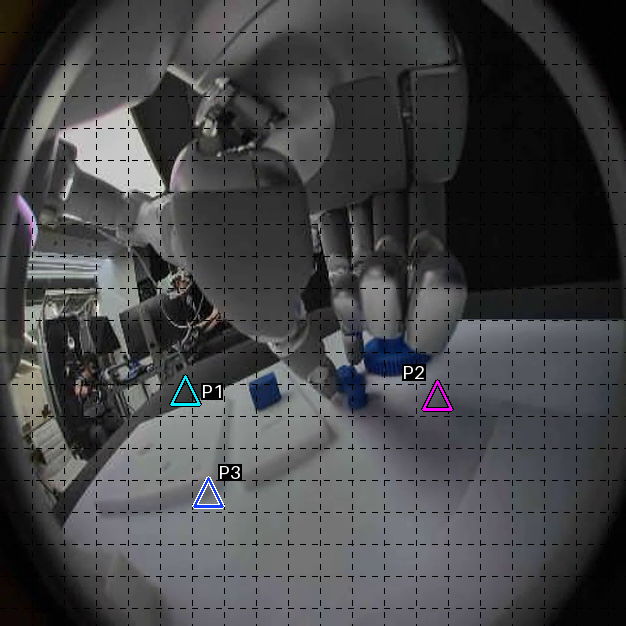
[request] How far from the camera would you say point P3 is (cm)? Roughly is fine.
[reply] approximately 6 centimeters
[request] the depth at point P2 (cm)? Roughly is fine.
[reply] approximately 8 centimeters
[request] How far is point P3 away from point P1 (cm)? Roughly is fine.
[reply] approximately 26 centimeters
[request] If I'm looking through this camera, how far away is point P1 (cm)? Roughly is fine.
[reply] approximately 26 centimeters
